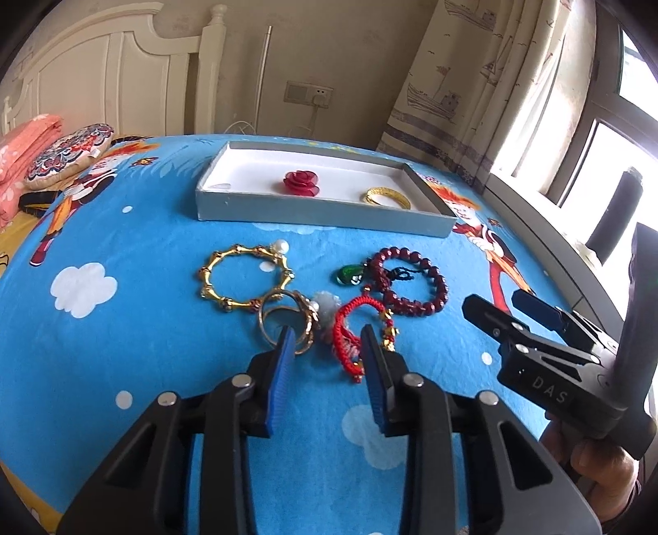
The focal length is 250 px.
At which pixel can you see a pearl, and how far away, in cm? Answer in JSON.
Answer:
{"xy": [279, 247], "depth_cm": 21.1}

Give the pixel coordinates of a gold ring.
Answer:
(263, 323)

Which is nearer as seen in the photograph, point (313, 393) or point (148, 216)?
point (313, 393)

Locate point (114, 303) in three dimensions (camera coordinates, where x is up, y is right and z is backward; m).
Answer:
(-0.025, -0.164, -0.143)

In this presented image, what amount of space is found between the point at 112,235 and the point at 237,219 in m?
0.141

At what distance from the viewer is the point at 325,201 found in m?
0.236

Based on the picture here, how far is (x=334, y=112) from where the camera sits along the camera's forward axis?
865 mm

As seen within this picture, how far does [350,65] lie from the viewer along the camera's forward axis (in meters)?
0.730

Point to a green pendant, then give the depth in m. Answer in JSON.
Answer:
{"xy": [348, 275], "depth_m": 0.209}

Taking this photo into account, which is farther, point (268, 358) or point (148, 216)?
point (148, 216)

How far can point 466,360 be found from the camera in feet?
0.577

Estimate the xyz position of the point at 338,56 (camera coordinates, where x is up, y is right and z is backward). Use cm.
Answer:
(80.4, 3.9, -69.9)

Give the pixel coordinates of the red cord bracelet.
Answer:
(338, 329)

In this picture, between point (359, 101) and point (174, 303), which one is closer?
point (174, 303)

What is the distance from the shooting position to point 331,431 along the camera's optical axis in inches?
4.89

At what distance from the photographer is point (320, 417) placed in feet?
0.425

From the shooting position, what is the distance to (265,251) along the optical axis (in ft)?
0.683

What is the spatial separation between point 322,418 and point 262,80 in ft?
3.111

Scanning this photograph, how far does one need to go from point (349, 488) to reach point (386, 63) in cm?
114.1

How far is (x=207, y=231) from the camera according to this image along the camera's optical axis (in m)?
0.220

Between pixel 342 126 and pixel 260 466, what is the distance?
42.00 inches
